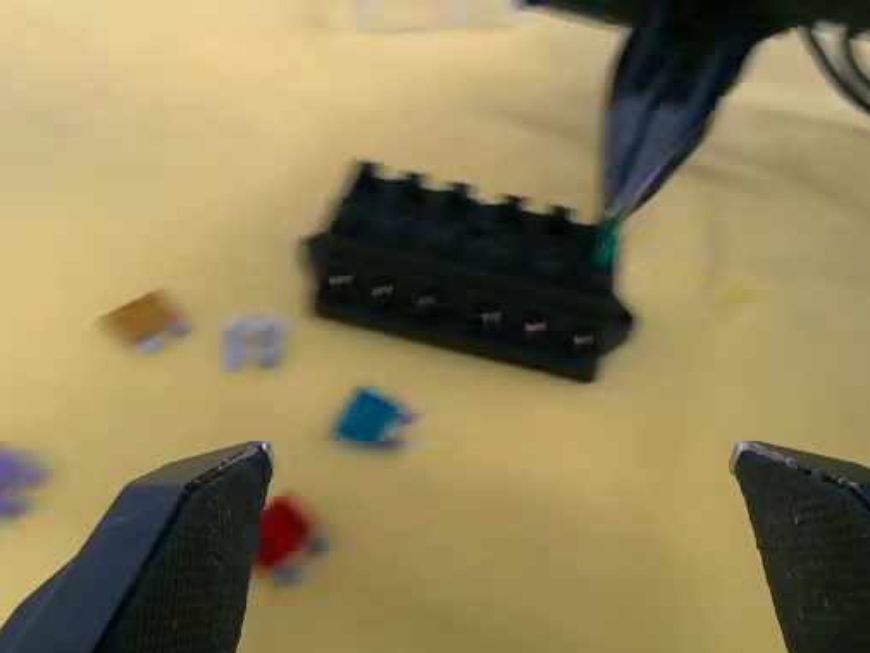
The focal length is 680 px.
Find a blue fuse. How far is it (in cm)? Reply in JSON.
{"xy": [372, 421], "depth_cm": 19.0}
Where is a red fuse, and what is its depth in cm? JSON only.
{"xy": [292, 541], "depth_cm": 16.2}
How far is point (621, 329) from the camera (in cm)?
21.1
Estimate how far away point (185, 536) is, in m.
0.072
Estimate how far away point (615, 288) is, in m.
0.203
